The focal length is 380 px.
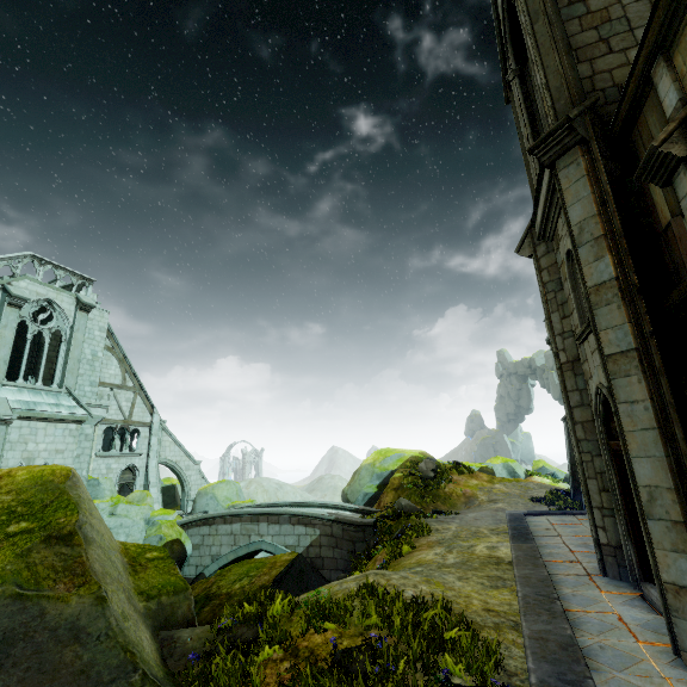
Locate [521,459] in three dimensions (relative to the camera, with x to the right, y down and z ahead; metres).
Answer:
(35.67, 23.04, 75.07)

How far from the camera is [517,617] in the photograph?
23.0 ft

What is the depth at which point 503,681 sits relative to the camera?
16.6 ft

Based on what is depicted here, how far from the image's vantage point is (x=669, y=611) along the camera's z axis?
5.16 m

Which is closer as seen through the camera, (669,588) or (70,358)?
(669,588)

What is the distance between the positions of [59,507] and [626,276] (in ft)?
34.8

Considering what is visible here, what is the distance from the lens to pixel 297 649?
19.5 feet

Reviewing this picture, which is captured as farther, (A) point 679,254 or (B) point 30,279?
(B) point 30,279

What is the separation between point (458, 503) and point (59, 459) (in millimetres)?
19958

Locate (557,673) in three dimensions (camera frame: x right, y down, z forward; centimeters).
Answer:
(266, 408, 471)

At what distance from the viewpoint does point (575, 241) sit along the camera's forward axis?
22.3 feet

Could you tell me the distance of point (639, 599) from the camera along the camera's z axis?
709 centimetres

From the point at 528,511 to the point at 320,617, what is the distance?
13.9 meters

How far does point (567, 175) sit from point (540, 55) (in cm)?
344

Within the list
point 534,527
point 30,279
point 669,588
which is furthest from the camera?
point 30,279

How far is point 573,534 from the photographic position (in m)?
12.4

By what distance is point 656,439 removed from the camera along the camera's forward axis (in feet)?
17.6

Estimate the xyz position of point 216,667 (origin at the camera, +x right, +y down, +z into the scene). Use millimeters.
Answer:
(-1891, 4867, 5919)

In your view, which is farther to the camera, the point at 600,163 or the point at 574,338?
the point at 574,338

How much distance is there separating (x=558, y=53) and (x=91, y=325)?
27.3 meters

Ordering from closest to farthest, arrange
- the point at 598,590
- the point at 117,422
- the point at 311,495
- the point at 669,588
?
the point at 669,588 → the point at 598,590 → the point at 117,422 → the point at 311,495

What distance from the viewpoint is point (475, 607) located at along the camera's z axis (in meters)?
7.29

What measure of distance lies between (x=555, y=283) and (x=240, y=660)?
34.3 ft
